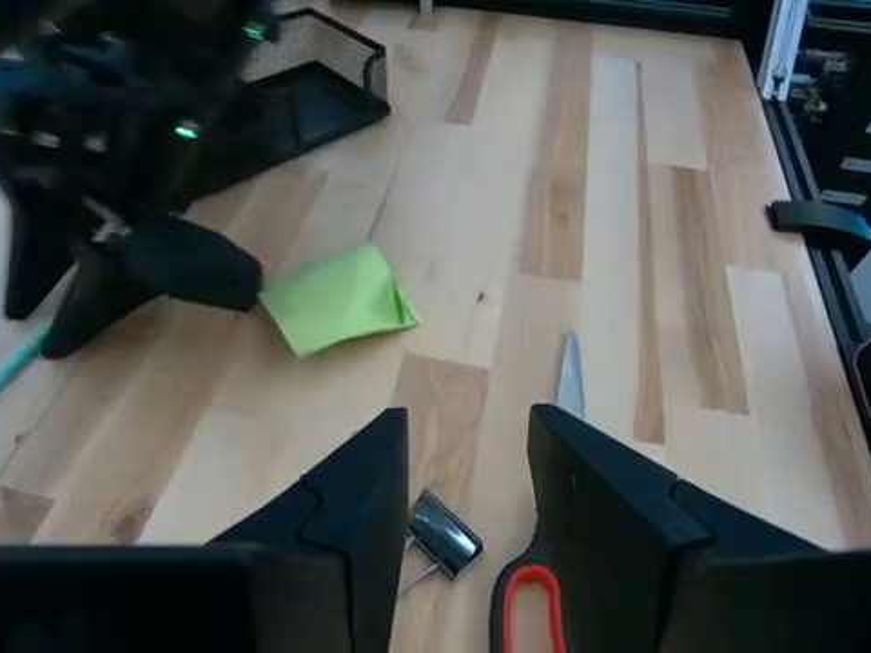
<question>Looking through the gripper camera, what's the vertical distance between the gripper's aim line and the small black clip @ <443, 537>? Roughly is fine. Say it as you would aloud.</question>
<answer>Eleven centimetres down</answer>
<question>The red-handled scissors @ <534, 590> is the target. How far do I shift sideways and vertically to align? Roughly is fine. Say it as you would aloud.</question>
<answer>Four centimetres to the right, twelve centimetres down</answer>
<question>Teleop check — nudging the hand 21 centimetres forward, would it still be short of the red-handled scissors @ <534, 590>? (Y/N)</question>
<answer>N</answer>
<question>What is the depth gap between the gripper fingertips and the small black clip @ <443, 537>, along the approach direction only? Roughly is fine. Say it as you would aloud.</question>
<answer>Ten centimetres</answer>
